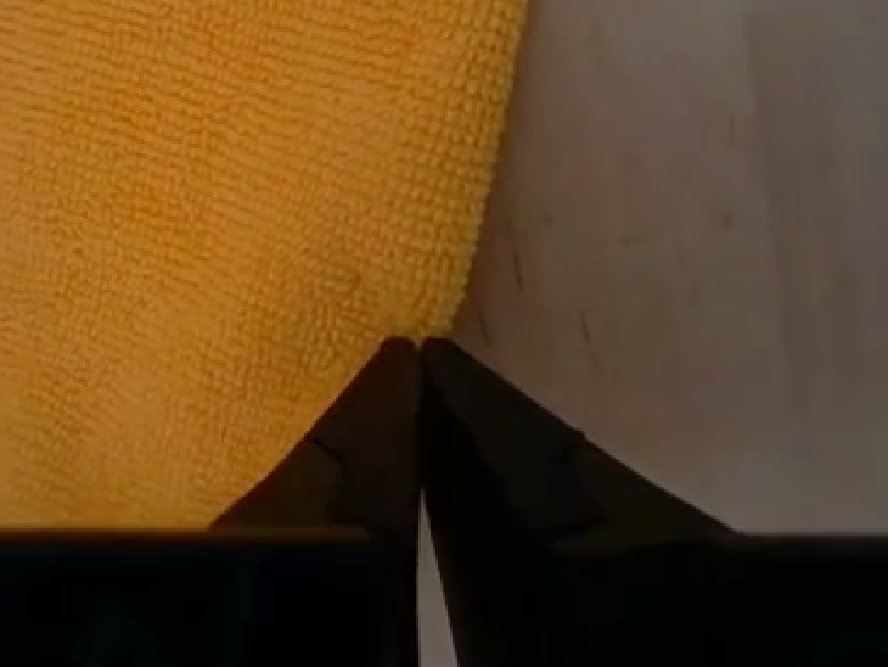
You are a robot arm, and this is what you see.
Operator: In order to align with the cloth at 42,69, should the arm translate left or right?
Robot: left
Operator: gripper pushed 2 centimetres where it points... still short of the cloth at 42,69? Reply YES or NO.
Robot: YES
